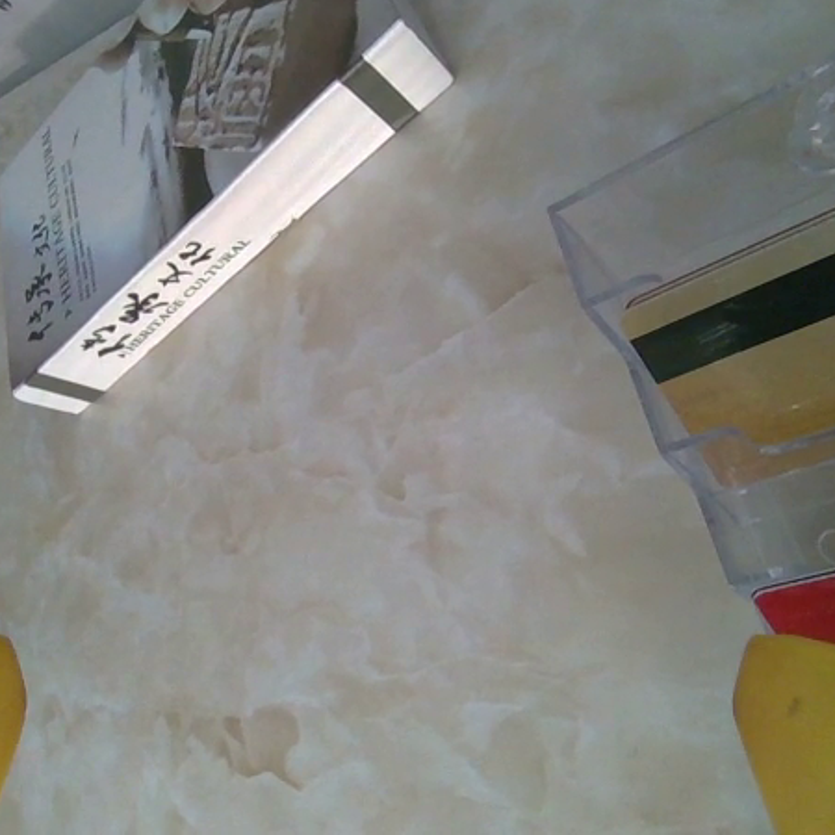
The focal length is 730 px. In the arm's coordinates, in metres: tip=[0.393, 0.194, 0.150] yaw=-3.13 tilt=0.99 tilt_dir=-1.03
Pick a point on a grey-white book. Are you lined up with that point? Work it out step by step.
Grey-white book: at (229, 223)
Going straight down, the gripper lands at: (691, 666)
Offset right in the image: about -0.162 m
Offset up in the image: about 0.187 m
Image right, in the arm's axes = (cos(yaw), sin(yaw)) = (cos(-3.13), sin(-3.13)) = (-1.000, -0.012)
Image up, in the arm's axes = (-sin(yaw), cos(yaw)) = (0.012, -1.000)
Move = offset right * image right + offset up * image up = -0.162 * (-1.000, -0.012) + 0.187 * (0.012, -1.000) = (0.164, -0.185) m
Target = tip + move = (0.393, 0.194) + (0.164, -0.185) = (0.557, 0.009) m
Length of the move = sqrt(0.164^2 + (-0.185)^2) = 0.247 m
Lined up (within 0.02 m)? 0.247 >= 0.02, so no
